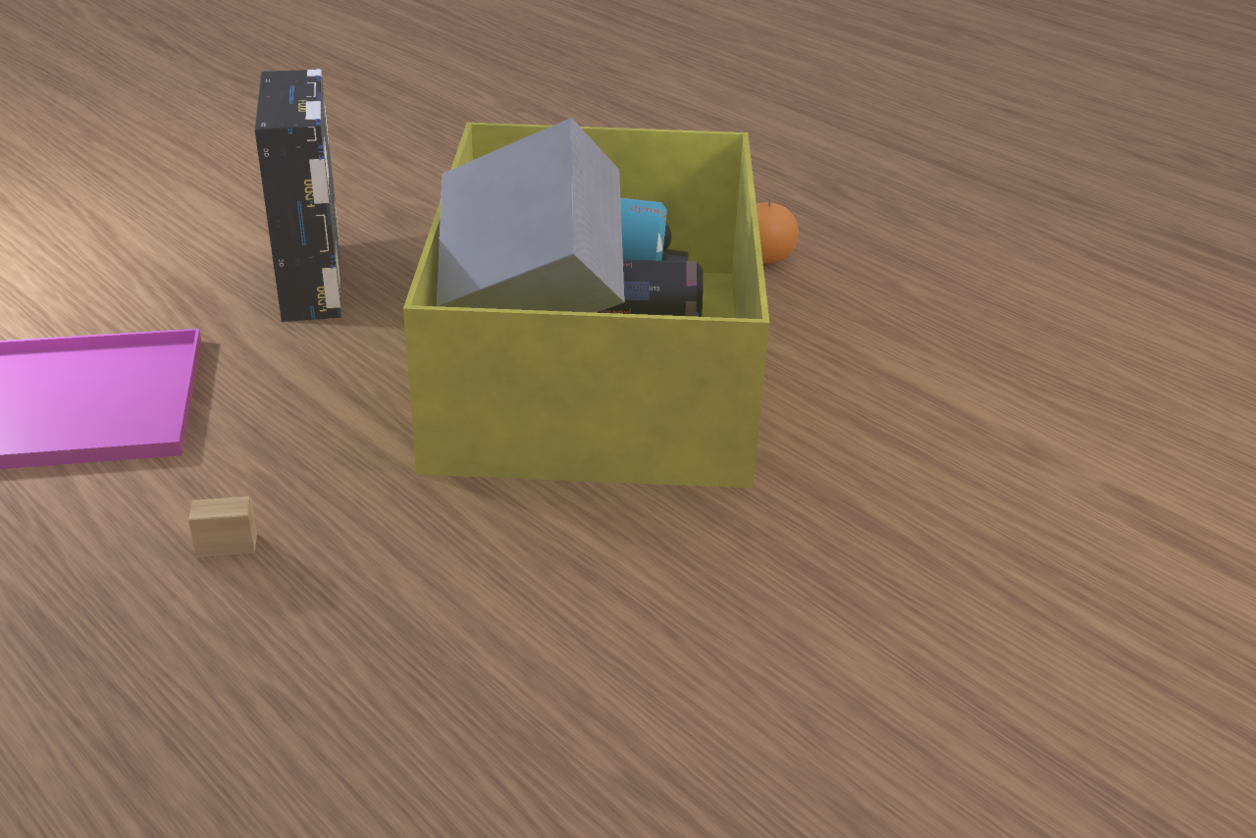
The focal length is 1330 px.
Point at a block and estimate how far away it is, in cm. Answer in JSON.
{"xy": [223, 526], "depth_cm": 106.7}
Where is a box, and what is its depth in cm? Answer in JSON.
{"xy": [299, 193], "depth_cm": 131.8}
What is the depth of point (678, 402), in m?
1.131
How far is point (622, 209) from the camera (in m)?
1.276
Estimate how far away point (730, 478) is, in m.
1.174
